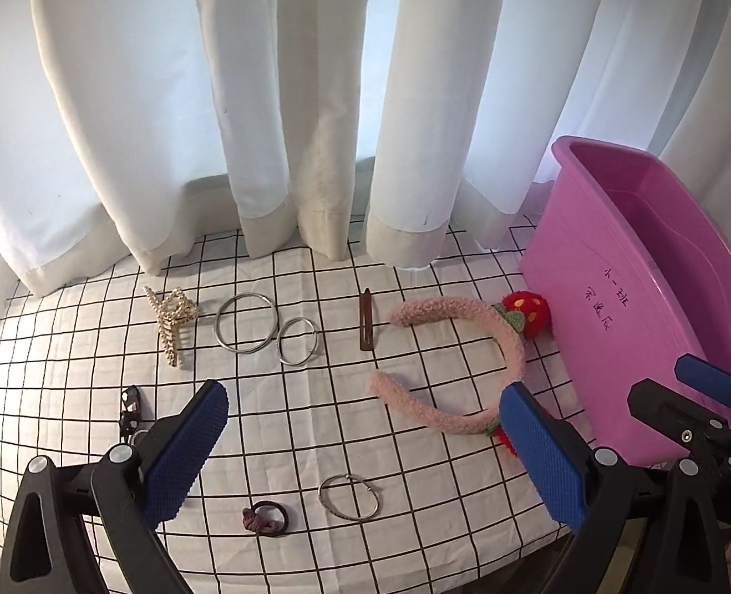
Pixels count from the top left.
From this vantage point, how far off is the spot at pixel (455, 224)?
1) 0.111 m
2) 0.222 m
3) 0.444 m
3)
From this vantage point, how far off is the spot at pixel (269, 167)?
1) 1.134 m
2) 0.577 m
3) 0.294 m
3)
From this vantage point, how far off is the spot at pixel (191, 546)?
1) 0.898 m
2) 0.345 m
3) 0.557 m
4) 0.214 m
4)
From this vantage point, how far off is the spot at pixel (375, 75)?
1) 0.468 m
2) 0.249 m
2)
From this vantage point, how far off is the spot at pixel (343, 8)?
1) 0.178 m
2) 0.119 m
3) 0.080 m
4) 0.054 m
1)
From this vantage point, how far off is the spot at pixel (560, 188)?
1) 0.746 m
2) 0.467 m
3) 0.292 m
3)
